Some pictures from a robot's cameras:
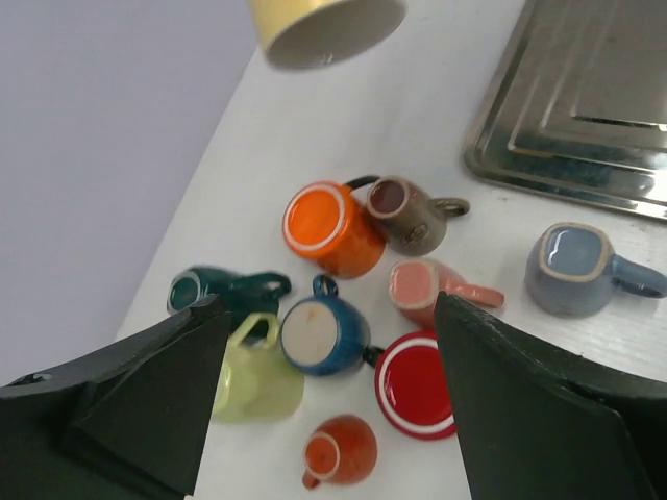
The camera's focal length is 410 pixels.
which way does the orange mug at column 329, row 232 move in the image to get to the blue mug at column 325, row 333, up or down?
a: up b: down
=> b: down
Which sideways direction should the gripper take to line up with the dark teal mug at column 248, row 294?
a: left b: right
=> a: left
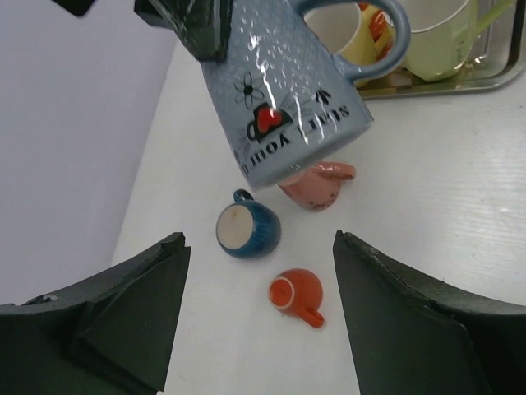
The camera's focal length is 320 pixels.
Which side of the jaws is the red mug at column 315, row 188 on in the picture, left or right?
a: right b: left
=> a: right
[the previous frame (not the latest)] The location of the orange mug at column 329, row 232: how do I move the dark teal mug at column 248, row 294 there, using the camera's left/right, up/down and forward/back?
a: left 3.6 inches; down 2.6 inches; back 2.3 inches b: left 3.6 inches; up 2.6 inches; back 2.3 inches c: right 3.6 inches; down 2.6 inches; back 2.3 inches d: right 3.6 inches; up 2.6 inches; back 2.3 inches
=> d: right 3.6 inches; up 2.6 inches; back 2.3 inches
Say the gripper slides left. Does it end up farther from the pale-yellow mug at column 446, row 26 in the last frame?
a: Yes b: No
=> a: Yes
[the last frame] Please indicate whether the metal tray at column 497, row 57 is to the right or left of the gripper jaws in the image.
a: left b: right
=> b: right
